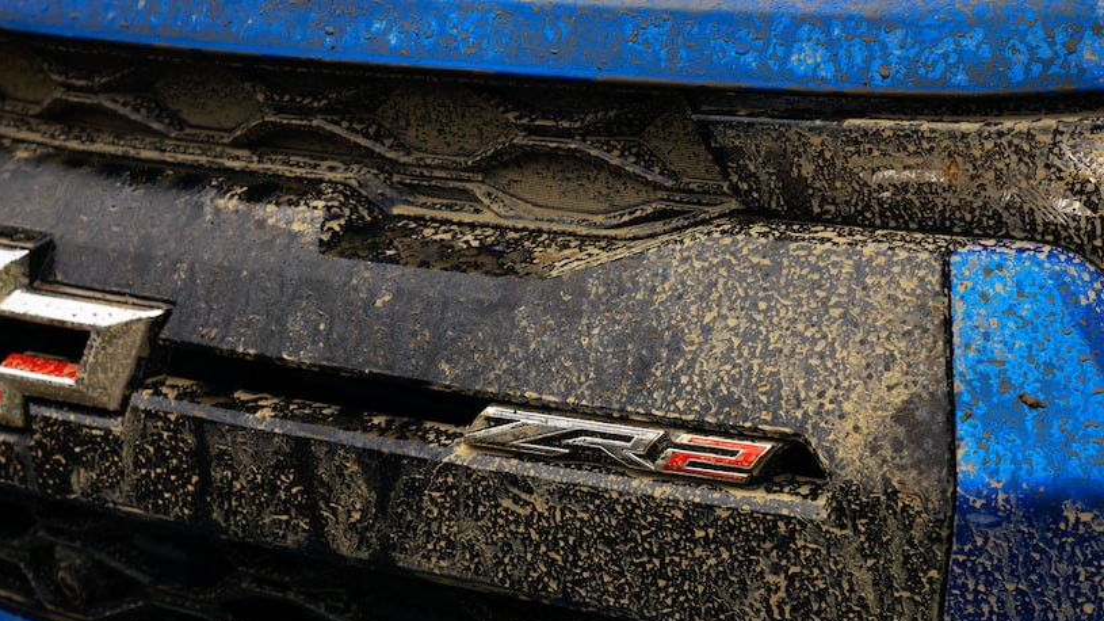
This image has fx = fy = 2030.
Q: what is distance of the point at 668,387 to the camera
In metres, please. Digits only.
A: 1.14
Q: Check: the chevrolet bowtie emblem at pixel 11,301 nearer than 0.7 metres to camera?
A: Nope
Q: Estimate the distance from the camera to the zr2 badge at pixel 621,445. In metres, please. Digits only.
A: 1.15
Q: Say which is more distant from the camera: the point at 1057,309 or the point at 7,183.
A: point at 7,183
Q: What is the true 3D distance from the point at 213,496 to the zr2 badge at pixel 621,445 (metres)? Digits only.
A: 0.27
Q: What depth would a depth sensor at the camera report for the point at 213,496 (metres)? Digits only.
A: 1.27
Q: Please give distance of the point at 668,387 from the chevrolet bowtie emblem at pixel 11,301. In metres, please. Digits only.
A: 0.44
